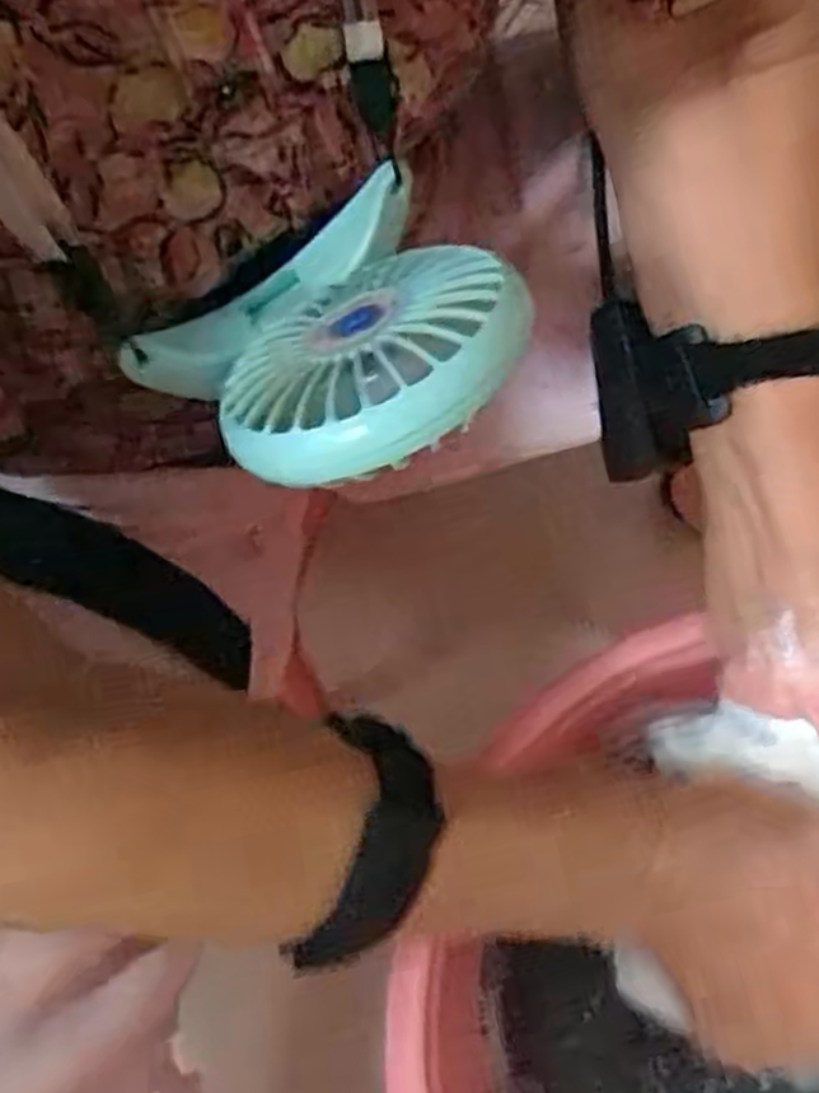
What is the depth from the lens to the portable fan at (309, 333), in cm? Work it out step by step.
Opposite edges: (235, 462), (514, 266)
Actual size parallel to the image plane ≈ 8.7 cm
Size in pixels = √((514 - 235)² + (462 - 266)²) = 341 px
Focal length ≈ 960 px
Depth = focal length · actual size / size in pixels = 960 · 8.7 / 341 = 24.5 cm
